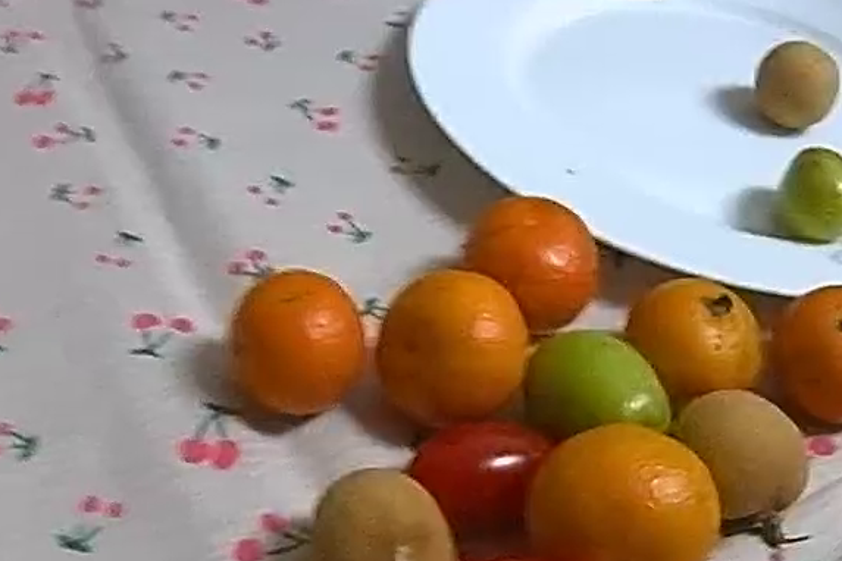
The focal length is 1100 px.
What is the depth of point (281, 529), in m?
0.21
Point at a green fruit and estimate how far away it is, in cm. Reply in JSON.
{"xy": [587, 379], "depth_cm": 21.9}
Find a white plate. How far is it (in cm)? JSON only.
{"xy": [587, 68], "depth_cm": 34.1}
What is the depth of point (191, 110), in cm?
30.0
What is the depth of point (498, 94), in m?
0.31
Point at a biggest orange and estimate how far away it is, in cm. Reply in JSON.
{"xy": [619, 505], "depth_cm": 19.2}
